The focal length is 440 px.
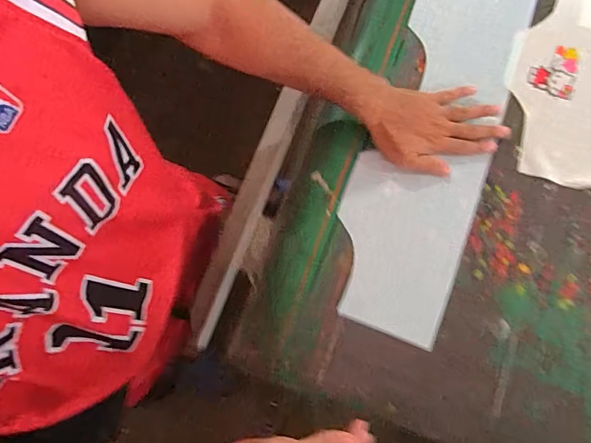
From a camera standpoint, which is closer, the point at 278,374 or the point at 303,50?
the point at 303,50

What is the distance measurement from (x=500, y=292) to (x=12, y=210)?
52.6 centimetres

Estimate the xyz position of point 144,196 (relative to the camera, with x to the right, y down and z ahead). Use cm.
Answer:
(-12.7, -2.2, 37.9)

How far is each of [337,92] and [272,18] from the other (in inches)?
4.40

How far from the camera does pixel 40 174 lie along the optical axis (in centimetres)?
25.5

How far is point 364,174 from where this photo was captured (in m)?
0.583

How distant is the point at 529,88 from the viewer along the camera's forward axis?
0.595 m

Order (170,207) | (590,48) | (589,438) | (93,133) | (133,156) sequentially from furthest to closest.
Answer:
(590,48), (589,438), (170,207), (133,156), (93,133)

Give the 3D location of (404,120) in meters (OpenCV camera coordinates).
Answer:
(0.140, -0.129, 0.544)

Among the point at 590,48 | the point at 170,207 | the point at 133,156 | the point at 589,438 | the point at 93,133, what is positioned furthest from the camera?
the point at 590,48

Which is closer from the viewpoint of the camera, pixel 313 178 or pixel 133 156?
pixel 133 156

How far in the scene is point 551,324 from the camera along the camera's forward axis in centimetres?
54.2

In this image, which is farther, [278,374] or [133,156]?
[278,374]

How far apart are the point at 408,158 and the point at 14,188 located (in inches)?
17.34

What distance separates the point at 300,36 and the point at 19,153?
329 millimetres

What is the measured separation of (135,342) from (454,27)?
1.903 ft

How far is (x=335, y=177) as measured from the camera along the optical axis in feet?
1.920

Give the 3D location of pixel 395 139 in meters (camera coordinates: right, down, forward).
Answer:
(0.128, -0.105, 0.546)

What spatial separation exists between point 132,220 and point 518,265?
0.469 meters

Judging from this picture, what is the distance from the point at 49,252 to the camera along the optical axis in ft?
0.953

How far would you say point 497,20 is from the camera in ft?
1.989

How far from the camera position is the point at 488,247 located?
22.16 inches

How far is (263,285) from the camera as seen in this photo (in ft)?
1.877
